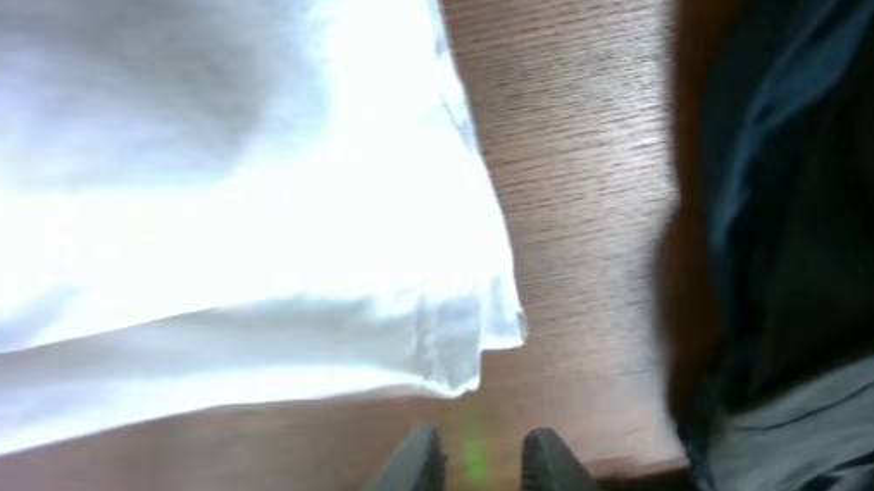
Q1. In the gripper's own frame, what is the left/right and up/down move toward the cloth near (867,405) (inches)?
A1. right by 4.8; down by 1.8

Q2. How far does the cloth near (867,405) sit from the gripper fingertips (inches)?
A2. 5.7

